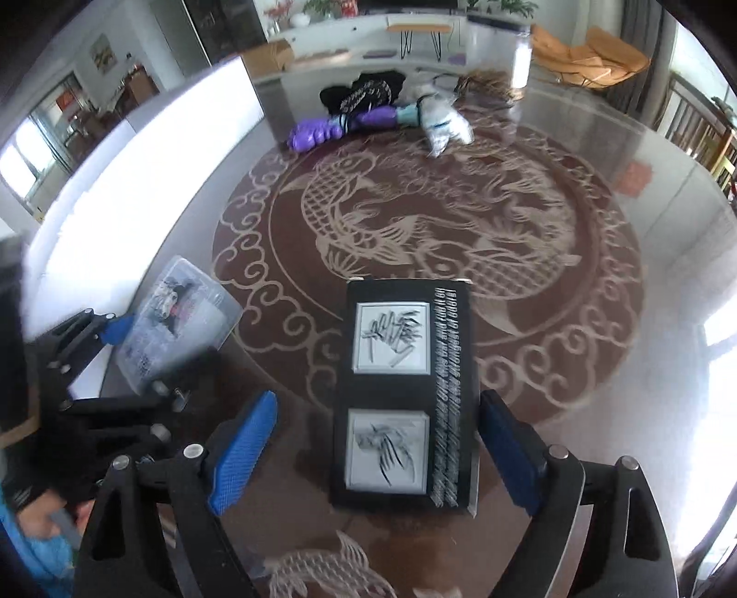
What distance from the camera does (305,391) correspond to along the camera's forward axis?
0.470 ft

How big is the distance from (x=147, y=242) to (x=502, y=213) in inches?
12.24

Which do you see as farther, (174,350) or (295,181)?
(295,181)

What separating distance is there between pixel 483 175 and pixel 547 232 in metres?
0.068

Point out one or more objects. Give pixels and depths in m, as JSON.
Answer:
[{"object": "black box", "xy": [406, 391], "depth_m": 0.104}]

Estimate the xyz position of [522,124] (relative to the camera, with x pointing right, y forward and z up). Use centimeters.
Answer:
(16.0, 22.2, 20.7)

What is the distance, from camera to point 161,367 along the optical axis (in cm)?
12.5

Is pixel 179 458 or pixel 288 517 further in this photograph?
pixel 288 517

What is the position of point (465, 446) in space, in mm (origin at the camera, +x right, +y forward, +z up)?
(34, 93, -48)

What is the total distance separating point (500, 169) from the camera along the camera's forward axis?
193mm

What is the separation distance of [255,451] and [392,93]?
337 mm

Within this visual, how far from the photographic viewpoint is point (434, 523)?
0.108 metres

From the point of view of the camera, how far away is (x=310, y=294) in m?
0.166

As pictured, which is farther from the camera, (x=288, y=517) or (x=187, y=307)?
(x=187, y=307)

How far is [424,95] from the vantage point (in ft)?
0.652

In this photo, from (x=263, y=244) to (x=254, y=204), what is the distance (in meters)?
0.051

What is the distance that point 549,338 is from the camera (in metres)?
0.137

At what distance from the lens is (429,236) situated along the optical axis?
0.564 ft
